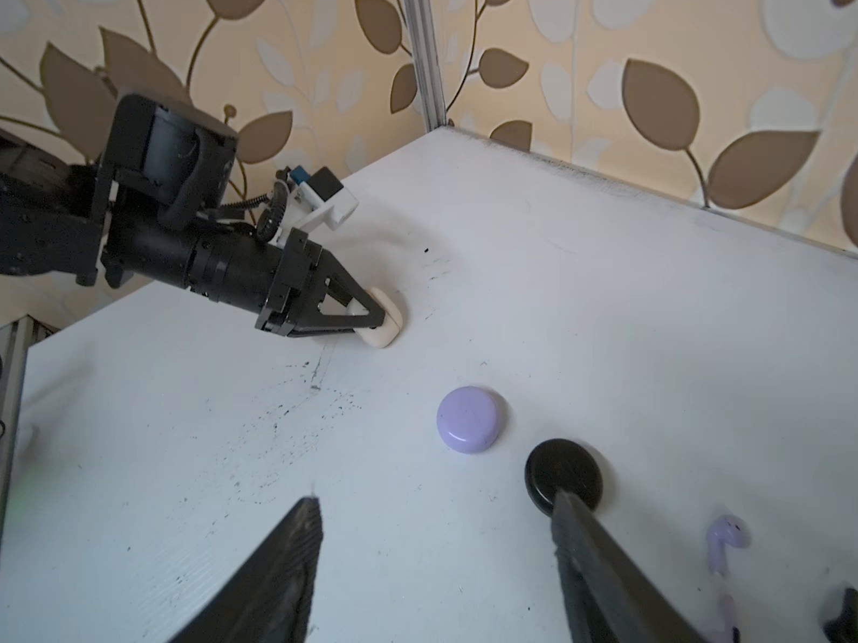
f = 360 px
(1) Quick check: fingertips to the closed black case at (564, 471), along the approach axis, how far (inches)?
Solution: 4in.
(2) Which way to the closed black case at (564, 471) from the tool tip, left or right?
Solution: The answer is right.
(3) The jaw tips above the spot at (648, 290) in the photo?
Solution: No.
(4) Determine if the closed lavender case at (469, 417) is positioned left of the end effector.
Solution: No
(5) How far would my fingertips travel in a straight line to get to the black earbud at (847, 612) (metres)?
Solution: The gap is 0.24m.
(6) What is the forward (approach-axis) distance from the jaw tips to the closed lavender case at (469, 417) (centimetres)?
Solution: Roughly 15cm ahead of the tips.
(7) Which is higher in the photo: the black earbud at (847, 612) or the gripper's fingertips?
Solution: The gripper's fingertips are higher in the photo.
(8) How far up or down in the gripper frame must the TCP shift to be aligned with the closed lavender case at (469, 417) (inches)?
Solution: It's 4in down in the gripper's frame.
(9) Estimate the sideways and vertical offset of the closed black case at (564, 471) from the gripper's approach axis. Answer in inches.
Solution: It's 3in right and 4in down.
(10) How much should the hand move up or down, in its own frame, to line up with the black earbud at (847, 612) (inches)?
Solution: In the tool frame, the vertical correction needed to align with the black earbud at (847, 612) is 5in down.
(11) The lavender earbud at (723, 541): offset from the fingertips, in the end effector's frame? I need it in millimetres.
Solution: Move the gripper 171mm right, 123mm down and 70mm forward.
